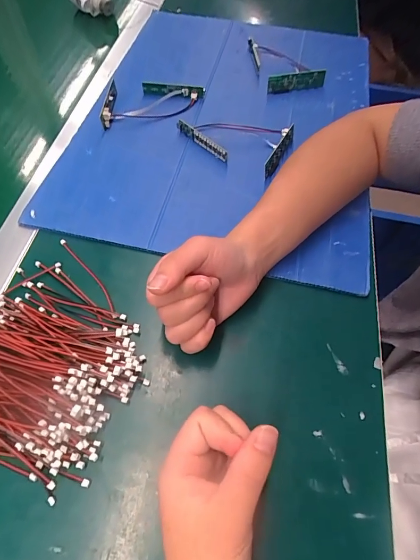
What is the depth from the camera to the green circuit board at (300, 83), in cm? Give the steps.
Edge pixels: (267, 86), (325, 77)
Physical size parallel to the image plane ≈ 8.2 cm
Size in the image = √((325 − 267)² + (86 − 77)²) = 59 px
Focal length ≈ 350 px
Distance from the camera = focal length × physical size ÷ size in the image = 350 × 8.2 ÷ 59 = 48.6 cm
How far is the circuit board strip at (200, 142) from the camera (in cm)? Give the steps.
Edge pixels: (177, 122), (227, 158)
Physical size parallel to the image plane ≈ 7.5 cm
Size in the image = √((227 − 177)² + (158 − 122)²) = 62 px
Distance from the camera = focal length × physical size ÷ size in the image = 350 × 7.5 ÷ 62 = 42.3 cm
